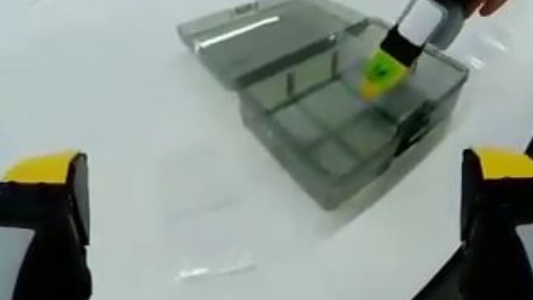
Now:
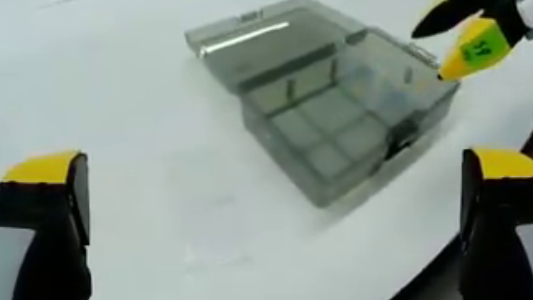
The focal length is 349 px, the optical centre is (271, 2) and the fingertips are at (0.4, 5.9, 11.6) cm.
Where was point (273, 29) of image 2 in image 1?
[269, 21]
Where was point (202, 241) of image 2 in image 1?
[201, 248]
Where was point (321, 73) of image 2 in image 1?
[322, 67]
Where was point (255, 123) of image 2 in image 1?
[255, 120]
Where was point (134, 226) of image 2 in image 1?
[130, 232]
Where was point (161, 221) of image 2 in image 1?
[157, 227]
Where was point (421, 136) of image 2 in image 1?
[429, 131]
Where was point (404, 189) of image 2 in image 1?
[414, 188]
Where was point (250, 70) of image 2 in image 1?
[248, 64]
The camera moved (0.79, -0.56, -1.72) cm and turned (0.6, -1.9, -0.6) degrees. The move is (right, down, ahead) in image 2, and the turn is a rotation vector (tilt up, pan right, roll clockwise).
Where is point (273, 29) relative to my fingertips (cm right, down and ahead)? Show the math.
Match in image 1: (269, 21)
Lens distortion: small
Corrected for the turn = (269, 21) rotated by (-0.6, 1.9, 0.6) degrees = (280, 25)
Parallax in x = 280 - 273 = 7 px, too small to triangulate
Depth: about 38.2 cm
Right of the camera = (x - centre x) * depth / focal length = (273 - 271) * 38.2 / 349 = 0.2 cm
Down from the camera = (y - centre y) * depth / focal length = (29 - 2) * 38.2 / 349 = 3.0 cm
From the fingertips = (right, down, depth) - fingertips = (0.2, 3.0, 38.2) - (0.4, 5.9, 11.6) = (-0.2, -2.9, 26.6) cm
Between the fingers? no
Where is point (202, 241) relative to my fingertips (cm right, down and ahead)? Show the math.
Match in image 1: (201, 248)
Lens distortion: too large to triangulate
Depth: about 19.2 cm
Right of the camera: about -4.7 cm
Down from the camera: about 16.1 cm
From the fingertips = (right, down, depth) - fingertips = (-4.7, 16.1, 19.2) - (0.4, 5.9, 11.6) = (-5.1, 10.2, 7.6) cm
Between the fingers? no
